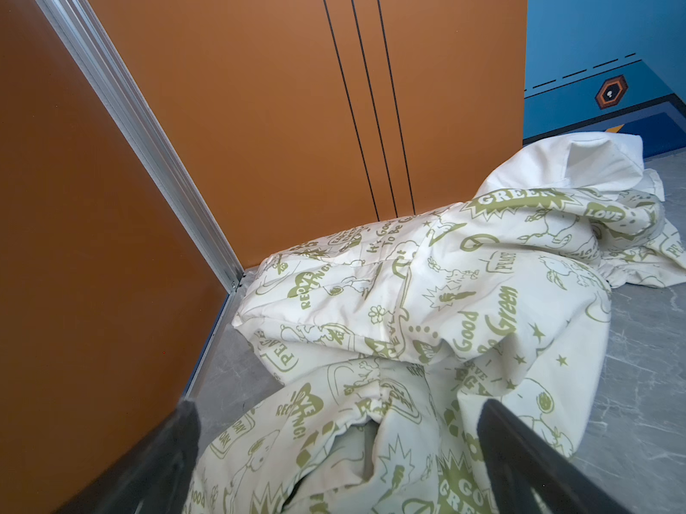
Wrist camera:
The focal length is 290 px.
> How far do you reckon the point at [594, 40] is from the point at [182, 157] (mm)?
About 757 mm apart.
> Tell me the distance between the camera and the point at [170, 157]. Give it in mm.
Around 594 mm.
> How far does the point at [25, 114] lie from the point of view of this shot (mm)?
Approximately 377 mm.
